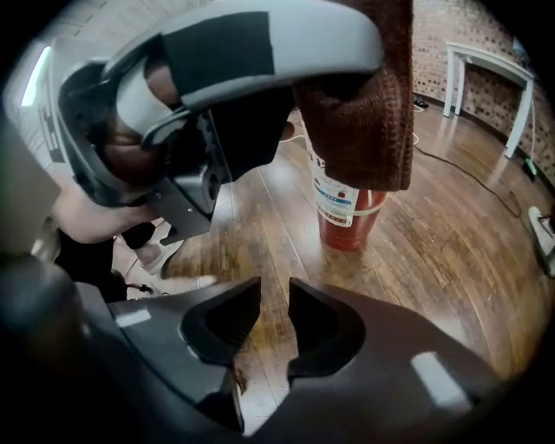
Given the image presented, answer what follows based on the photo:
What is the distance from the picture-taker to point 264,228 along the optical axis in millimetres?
395

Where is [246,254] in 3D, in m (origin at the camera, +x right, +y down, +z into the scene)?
(-0.091, 0.100, 0.362)

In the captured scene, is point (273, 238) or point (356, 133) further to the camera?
point (273, 238)

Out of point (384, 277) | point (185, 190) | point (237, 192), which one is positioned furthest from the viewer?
point (237, 192)

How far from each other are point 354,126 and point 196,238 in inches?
22.32

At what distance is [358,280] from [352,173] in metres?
0.253

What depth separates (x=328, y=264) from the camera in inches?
11.08

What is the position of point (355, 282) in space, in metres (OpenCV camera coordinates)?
(0.163, 0.134, 0.240)

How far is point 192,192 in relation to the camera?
8.6 cm

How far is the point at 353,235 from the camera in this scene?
0.736ft

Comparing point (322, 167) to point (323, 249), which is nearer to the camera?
point (322, 167)

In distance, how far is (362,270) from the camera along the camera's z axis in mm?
247

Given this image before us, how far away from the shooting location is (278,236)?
365 millimetres

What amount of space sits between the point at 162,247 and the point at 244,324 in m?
0.577

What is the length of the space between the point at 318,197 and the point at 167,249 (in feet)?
1.929

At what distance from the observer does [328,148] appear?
0.271ft

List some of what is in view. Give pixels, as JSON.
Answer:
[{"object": "cloth", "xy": [368, 114]}, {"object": "white table", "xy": [485, 65]}]

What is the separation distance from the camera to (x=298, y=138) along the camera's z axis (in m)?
0.707
